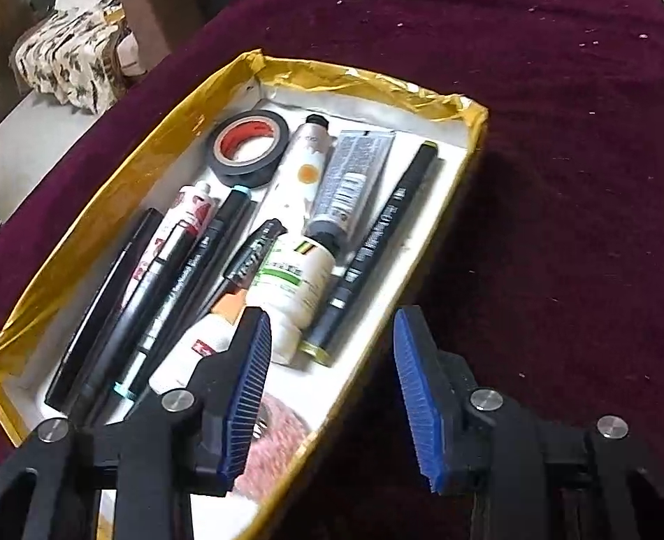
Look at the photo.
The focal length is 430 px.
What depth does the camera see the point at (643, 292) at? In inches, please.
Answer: 7.3
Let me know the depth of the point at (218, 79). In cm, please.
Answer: 27.5
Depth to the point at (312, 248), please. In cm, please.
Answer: 21.9
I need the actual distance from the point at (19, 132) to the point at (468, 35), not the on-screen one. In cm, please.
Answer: 258.6
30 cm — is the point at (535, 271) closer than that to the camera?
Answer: Yep
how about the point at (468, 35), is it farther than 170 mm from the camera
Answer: Yep
